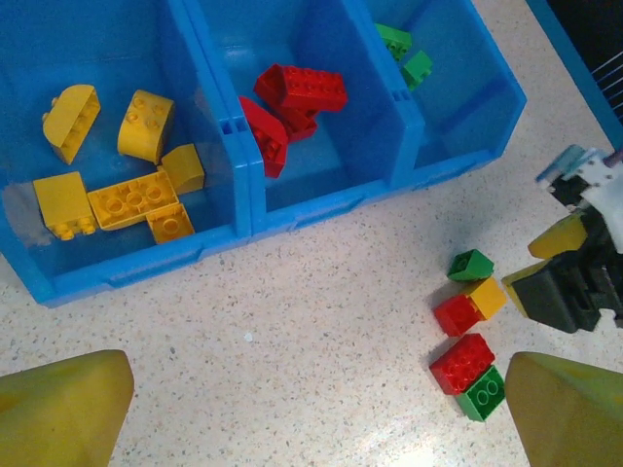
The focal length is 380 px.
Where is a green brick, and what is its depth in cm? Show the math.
Position in the image: (484, 393)
Edges: (474, 383), (495, 408)
Size in the image = sqrt((495 - 474)**2 + (408 - 383)**2) = 33 px
True size ~ 3.0 cm
Depth = focal length * true size / size in the image = 380 * 3.0 / 33 = 34.5 cm
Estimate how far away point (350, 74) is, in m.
0.359
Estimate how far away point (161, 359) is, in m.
0.307
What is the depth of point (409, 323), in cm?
39.0
